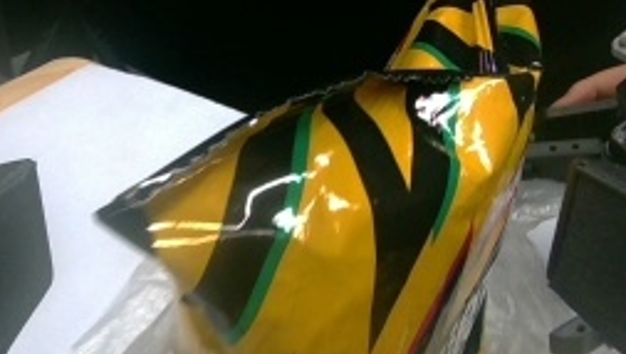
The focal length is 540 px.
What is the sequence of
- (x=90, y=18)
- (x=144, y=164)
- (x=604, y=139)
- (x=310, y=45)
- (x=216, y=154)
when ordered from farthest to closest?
1. (x=90, y=18)
2. (x=310, y=45)
3. (x=144, y=164)
4. (x=604, y=139)
5. (x=216, y=154)

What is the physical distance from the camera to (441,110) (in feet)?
0.33

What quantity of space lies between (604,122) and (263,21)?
1026 millimetres

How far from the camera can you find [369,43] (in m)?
1.12

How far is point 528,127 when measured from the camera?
11.9 centimetres

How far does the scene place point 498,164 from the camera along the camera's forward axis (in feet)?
0.34

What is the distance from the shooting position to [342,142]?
0.09 m

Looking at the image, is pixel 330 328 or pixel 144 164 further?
pixel 144 164

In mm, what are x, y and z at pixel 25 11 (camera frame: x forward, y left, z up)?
(1271, 707, 409)

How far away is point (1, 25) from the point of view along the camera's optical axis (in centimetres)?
125.4

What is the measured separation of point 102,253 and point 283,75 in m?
1.00

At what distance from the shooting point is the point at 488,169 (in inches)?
3.96

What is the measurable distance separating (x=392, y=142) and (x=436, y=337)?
0.144 feet

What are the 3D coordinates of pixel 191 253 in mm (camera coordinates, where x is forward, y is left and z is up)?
(65, 15, -10)

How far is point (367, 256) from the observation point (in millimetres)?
81

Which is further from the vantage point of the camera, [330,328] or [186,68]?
[186,68]

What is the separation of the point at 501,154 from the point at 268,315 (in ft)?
0.19

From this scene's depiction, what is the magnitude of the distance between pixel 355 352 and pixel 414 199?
2.6cm

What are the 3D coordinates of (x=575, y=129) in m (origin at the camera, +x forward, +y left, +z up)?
(0.288, -0.133, 0.024)

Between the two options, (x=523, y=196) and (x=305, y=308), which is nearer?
(x=305, y=308)

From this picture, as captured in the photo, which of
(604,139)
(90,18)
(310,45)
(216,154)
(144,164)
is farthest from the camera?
(90,18)

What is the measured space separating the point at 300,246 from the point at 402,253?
0.82 inches

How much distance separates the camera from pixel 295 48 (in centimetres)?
121.7
